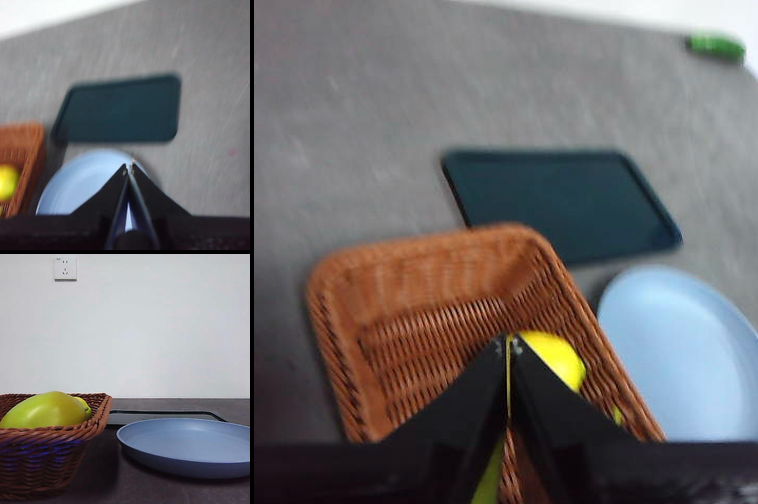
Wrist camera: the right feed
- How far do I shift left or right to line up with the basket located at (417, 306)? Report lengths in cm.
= left: 7.3
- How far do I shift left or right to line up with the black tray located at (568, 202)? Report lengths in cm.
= right: 6.8
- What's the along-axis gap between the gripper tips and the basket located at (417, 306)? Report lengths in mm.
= 231
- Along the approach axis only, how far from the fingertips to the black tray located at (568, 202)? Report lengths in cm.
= 41.3
